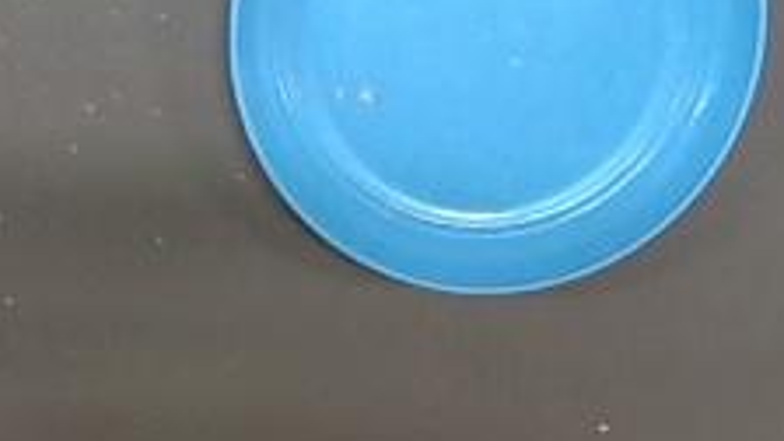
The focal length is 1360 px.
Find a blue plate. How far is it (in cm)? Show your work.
Position in the image: (495, 47)
Edge pixels: (232, 26), (764, 26)
Size in pixels = 764 - 232 = 532 px
Real size ~ 19.7 cm
Distance from the camera = focal length * real size / size in pixels = 1360 * 19.7 / 532 = 50.4 cm
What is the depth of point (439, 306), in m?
0.561
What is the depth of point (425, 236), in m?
0.539
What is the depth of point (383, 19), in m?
0.520
